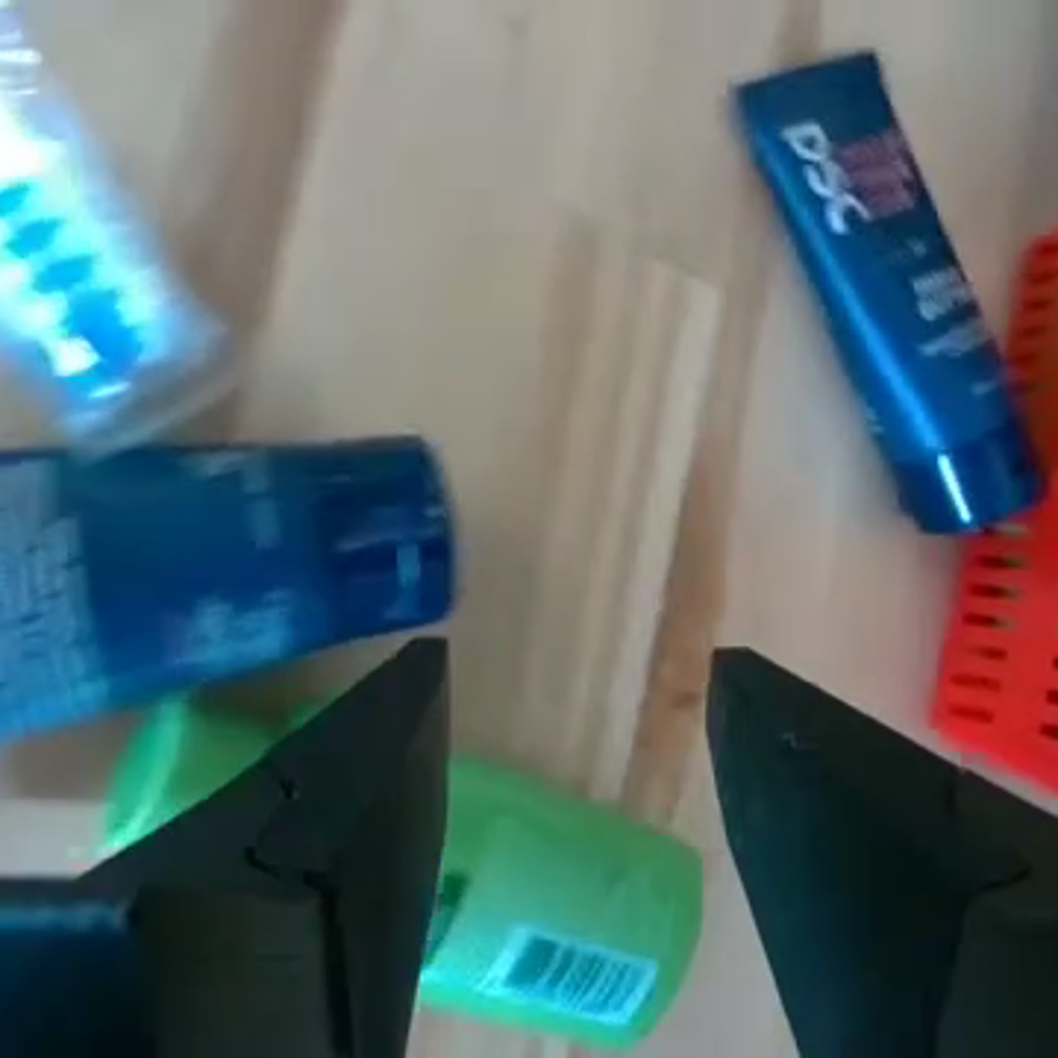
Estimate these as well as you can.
Question: Quick question, how long is the dark navy tube at pixel (912, 336)? Roughly is fine. Use a full sentence.
Answer: Measured end to end, the dark navy tube at pixel (912, 336) is approximately 10 cm.

Question: Measure the width of the dark navy tube at pixel (912, 336) from the image. Roughly is fine. Use a full sentence.
Answer: The estimated width of the dark navy tube at pixel (912, 336) is 3 cm.

Question: I'd like to know the distance between the dark navy tube at pixel (912, 336) and the green bottle at pixel (565, 912). Roughly is fine. Use a full sentence.
Answer: Measured in 3D, the distance from the dark navy tube at pixel (912, 336) to the green bottle at pixel (565, 912) is 13 cm.

